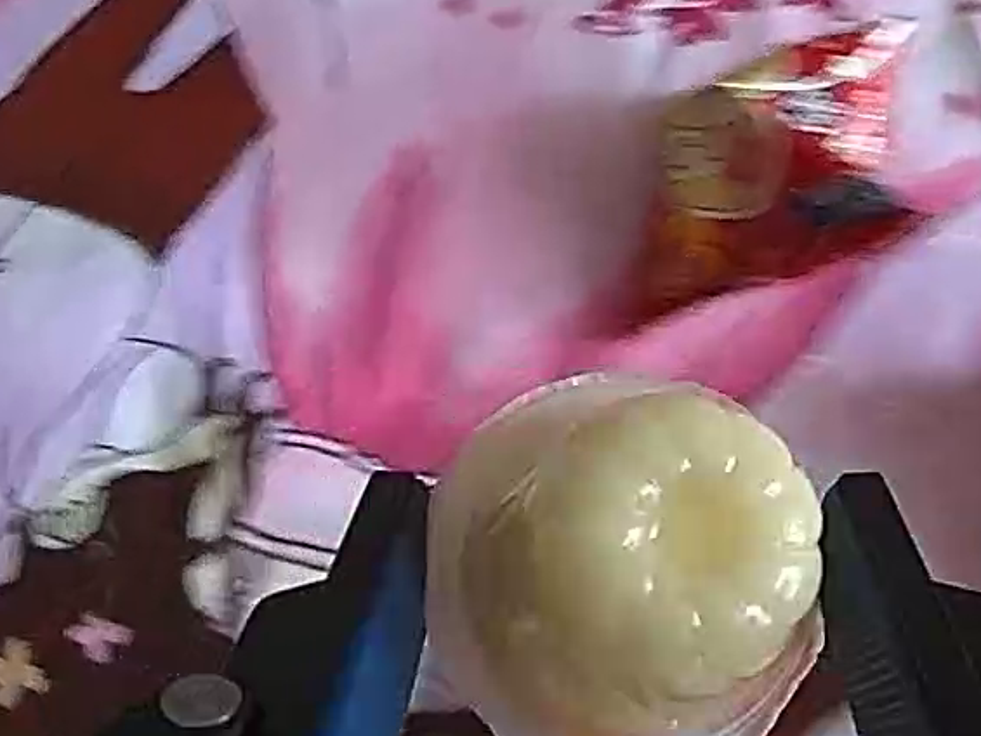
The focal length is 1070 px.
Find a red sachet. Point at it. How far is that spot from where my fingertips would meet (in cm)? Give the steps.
Where the fingertips would meet: pixel (615, 507), depth ≈ 13.1 cm
Red sachet: pixel (771, 158), depth ≈ 22.4 cm
Ahead = object depth - fingertip depth = 22.4 - 13.1 = 9.3 cm
Right of the fingertips ≈ 3.3 cm
Down from the fingertips ≈ -5.0 cm
Distance = sqrt(ahead^2 + right^2 + down^2) = sqrt(9.3^2 + 3.3^2 + (-5.0)^2) = 11.1 cm
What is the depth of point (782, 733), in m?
0.19
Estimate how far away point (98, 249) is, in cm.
23.3
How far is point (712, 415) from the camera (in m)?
0.10
